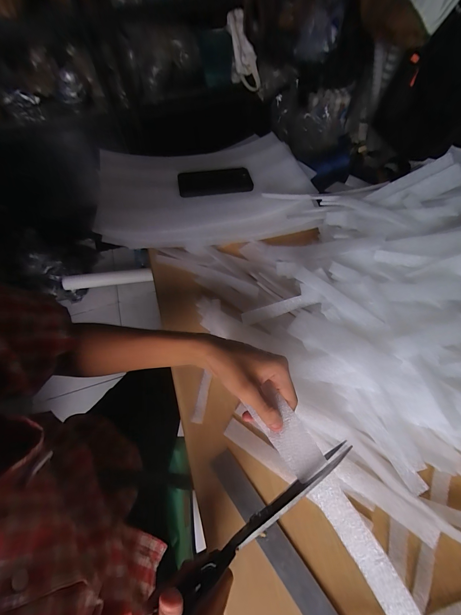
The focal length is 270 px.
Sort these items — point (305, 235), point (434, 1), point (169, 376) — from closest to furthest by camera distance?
point (305, 235) < point (169, 376) < point (434, 1)

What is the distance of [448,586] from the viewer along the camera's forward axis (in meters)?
0.284

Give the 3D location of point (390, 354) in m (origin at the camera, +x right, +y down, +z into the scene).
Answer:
(0.192, 0.057, 0.330)

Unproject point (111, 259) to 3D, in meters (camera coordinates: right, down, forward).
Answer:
(-0.669, -0.272, 1.545)

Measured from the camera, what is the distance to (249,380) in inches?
11.02

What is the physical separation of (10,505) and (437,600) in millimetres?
412

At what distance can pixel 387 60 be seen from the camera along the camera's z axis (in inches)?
36.68

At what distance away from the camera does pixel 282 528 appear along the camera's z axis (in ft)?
1.013

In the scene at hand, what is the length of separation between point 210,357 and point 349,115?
1.346m

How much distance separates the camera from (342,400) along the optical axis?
33.2 centimetres

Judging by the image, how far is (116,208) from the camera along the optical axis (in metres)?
0.526

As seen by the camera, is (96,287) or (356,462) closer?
(356,462)

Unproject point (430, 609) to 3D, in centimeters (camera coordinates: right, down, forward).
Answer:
(20.0, 30.1, 27.4)

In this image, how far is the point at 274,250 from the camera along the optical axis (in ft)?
1.644

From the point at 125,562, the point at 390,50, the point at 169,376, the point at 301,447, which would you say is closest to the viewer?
the point at 301,447

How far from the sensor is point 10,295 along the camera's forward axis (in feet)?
0.926

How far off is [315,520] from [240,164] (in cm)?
65.8

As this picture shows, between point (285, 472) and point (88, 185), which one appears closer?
point (285, 472)

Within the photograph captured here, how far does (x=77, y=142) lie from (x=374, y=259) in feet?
4.106

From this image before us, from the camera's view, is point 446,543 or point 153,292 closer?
point 446,543

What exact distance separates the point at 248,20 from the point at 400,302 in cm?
121.7

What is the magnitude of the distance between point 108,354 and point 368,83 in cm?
132.5

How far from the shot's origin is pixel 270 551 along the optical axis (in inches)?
11.88
